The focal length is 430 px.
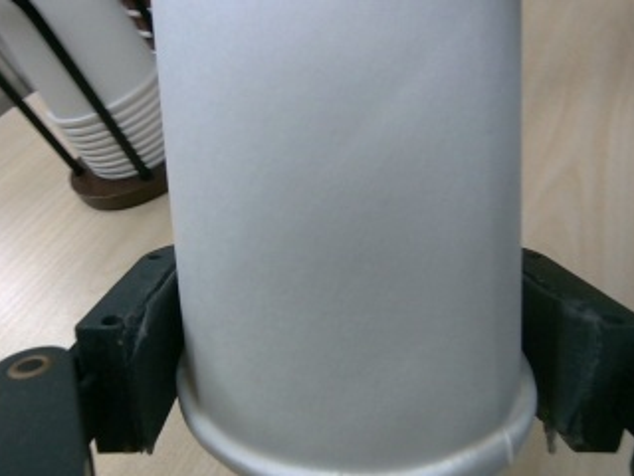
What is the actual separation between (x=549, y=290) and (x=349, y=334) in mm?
40

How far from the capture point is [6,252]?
0.271 metres

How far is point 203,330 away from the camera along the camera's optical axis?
0.069m

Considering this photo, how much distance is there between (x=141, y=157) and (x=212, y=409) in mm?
216

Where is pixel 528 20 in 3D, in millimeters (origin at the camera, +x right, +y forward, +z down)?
(133, 274, -137)

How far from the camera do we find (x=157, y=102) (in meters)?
0.250

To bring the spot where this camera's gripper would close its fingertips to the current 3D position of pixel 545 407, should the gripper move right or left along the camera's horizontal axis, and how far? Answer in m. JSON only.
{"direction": "right", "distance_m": 0.035}

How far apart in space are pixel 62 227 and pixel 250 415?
0.259 m

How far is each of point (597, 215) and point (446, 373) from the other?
14.5 centimetres

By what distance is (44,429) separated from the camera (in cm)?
5.1

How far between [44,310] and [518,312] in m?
0.237

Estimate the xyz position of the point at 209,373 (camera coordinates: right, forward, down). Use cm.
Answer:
(-1.8, 7.0, 2.2)

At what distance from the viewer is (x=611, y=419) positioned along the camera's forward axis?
70 mm

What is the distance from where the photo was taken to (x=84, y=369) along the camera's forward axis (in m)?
0.067

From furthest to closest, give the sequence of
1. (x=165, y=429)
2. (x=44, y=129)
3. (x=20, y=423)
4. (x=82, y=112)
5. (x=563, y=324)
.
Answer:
(x=44, y=129) > (x=82, y=112) > (x=165, y=429) > (x=563, y=324) > (x=20, y=423)

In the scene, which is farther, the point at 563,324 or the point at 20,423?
the point at 563,324

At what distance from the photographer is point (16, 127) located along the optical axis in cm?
41.5

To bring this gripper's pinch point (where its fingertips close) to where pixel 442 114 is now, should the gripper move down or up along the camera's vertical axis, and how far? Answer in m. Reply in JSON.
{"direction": "up", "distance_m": 0.024}

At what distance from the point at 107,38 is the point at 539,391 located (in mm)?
245

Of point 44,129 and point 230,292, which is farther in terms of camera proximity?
point 44,129

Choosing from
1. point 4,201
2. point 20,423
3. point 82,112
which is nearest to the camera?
point 20,423

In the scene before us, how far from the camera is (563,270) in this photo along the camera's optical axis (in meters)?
0.084

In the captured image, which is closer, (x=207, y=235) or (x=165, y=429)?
(x=207, y=235)

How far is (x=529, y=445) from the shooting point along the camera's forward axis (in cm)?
11.3

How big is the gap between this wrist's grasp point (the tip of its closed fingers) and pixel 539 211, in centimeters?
11.1

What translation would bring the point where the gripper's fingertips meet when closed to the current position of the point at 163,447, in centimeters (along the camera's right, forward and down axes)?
(-6.3, 4.2, 7.0)

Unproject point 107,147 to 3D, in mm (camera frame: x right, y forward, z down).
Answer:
(-122, 247, -53)
